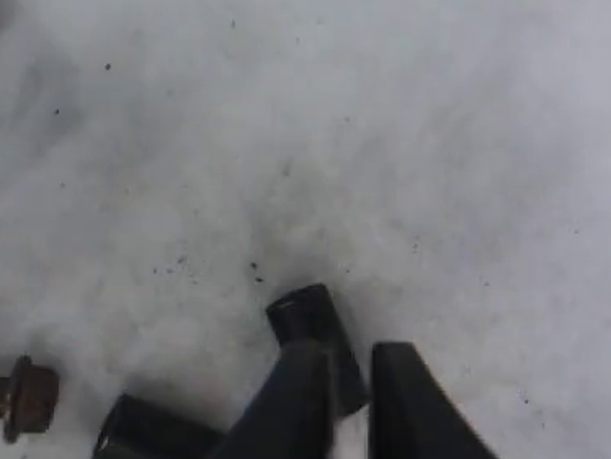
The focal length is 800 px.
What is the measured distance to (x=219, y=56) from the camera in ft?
0.747

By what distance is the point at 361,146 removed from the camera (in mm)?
236

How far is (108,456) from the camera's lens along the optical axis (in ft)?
0.668

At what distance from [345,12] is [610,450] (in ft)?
0.509

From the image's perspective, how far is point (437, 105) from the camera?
241mm

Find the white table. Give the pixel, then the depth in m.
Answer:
[546,110], 0.249 m

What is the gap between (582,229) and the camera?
25.1 cm

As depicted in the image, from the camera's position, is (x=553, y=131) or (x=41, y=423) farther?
(x=553, y=131)

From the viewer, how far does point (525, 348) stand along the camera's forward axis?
0.245m

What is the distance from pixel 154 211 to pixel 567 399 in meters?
0.135

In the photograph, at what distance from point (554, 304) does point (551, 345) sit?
0.012m

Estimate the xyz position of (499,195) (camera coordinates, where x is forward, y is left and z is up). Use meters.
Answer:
(0.245, -0.059, 0.010)

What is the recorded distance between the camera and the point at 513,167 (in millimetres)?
246

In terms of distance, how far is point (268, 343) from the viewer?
0.747ft

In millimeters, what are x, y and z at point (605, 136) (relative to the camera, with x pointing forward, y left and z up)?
(254, -96, 30)

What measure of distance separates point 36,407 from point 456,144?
0.446ft

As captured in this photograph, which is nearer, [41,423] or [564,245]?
[41,423]
